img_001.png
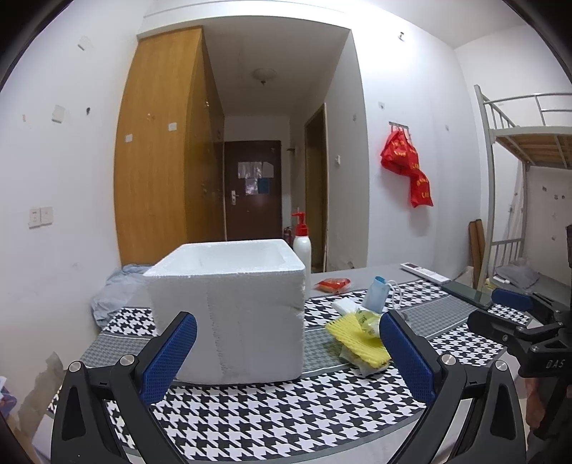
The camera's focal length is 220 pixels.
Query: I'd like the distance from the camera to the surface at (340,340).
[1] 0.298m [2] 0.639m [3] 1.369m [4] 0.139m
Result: [1]
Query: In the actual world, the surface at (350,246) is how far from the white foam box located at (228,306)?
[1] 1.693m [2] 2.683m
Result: [1]
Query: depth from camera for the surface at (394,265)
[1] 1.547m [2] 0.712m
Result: [2]
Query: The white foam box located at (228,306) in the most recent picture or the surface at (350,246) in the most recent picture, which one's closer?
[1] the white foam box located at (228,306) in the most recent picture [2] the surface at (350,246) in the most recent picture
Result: [1]
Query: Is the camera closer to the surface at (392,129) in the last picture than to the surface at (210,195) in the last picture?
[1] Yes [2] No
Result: [1]
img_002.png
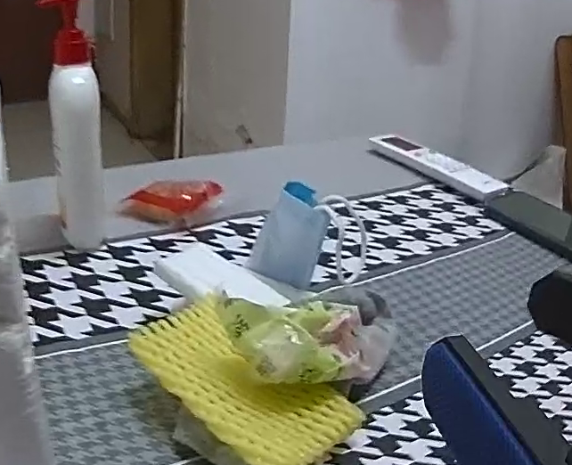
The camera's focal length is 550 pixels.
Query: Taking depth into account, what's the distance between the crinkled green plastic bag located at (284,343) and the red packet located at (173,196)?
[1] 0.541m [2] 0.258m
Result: [2]
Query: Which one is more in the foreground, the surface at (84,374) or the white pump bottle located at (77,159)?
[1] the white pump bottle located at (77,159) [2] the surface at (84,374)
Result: [2]
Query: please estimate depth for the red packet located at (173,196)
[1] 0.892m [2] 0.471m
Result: [2]
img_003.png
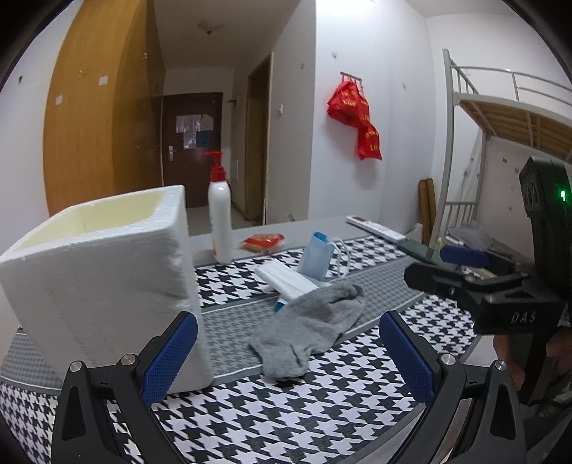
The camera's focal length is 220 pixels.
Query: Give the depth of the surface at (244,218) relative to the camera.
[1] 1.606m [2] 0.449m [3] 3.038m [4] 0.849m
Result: [3]
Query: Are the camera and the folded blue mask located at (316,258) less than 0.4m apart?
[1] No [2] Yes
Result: [2]
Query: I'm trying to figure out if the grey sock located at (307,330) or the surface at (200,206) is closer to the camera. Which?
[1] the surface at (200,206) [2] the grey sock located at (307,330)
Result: [2]
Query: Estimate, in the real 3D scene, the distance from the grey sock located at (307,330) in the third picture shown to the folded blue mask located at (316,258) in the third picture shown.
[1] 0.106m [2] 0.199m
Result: [1]
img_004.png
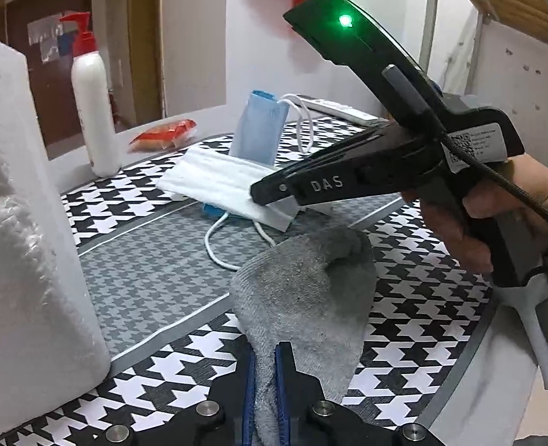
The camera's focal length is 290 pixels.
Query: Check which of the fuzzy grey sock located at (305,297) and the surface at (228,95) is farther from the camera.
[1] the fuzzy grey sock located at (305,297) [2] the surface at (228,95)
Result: [2]
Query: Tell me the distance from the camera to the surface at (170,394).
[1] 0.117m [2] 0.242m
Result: [1]
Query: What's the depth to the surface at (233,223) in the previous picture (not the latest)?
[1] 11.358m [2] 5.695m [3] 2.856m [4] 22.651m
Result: [3]
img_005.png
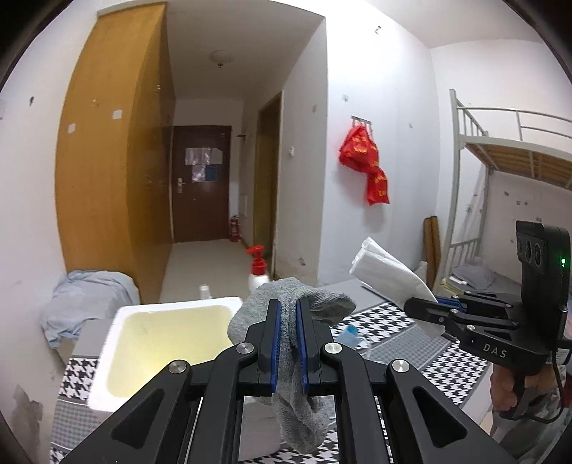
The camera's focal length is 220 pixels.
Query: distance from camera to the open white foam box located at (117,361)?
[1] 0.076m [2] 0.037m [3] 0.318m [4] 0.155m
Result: [4]
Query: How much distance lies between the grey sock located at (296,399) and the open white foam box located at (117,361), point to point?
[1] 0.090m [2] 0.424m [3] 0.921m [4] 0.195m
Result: [4]
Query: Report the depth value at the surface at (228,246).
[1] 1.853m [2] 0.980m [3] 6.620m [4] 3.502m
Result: [4]
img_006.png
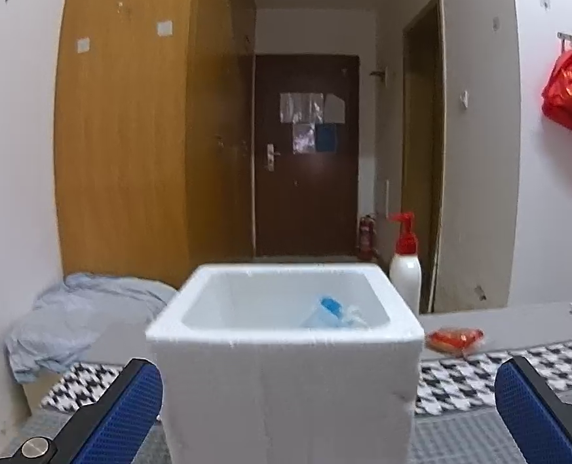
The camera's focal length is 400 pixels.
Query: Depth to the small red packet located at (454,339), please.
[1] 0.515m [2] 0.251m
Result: [1]
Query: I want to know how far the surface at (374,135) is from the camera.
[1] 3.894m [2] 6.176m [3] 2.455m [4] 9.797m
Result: [1]
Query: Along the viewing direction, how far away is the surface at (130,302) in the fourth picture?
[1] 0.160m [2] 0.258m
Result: [1]
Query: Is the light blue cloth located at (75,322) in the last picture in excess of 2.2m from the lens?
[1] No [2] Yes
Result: [1]
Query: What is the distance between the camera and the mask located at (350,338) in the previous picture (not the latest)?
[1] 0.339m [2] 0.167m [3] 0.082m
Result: [1]
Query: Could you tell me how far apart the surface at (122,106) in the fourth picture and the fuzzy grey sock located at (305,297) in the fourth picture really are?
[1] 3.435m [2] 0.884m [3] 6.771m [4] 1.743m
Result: [1]
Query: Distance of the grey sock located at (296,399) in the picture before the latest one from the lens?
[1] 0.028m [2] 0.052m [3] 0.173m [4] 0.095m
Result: [4]
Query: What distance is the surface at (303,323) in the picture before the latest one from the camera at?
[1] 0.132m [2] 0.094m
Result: [2]
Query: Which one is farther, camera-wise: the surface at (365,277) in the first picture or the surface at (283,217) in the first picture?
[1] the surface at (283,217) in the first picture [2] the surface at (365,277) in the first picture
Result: [1]
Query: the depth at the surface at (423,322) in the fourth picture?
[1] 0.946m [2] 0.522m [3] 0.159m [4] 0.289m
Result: [3]
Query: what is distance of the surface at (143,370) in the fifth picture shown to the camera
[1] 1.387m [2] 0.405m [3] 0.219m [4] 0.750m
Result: [3]
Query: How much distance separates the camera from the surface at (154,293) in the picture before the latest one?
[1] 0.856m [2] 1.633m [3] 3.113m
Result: [2]
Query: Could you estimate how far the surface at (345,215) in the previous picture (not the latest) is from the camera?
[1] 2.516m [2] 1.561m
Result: [2]
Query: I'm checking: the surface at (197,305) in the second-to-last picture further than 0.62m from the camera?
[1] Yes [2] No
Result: [2]
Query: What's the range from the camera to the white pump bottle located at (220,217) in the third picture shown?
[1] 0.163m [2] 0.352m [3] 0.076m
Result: [2]
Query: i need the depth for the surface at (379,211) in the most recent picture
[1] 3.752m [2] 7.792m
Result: [1]
